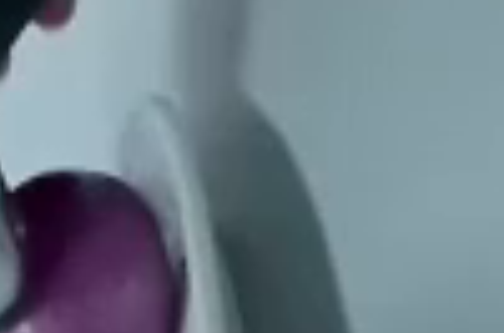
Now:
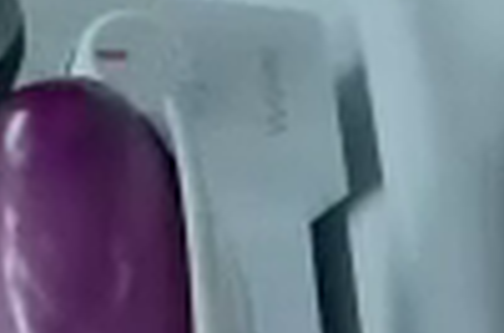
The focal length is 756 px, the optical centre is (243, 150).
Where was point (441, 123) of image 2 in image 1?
out of view
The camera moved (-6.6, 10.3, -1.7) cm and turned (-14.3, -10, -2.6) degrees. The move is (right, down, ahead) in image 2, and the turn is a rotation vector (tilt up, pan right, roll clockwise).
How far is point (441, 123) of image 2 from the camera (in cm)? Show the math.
Match in image 1: out of view, so can't triangulate
Depth by eye ≈ 25.3 cm
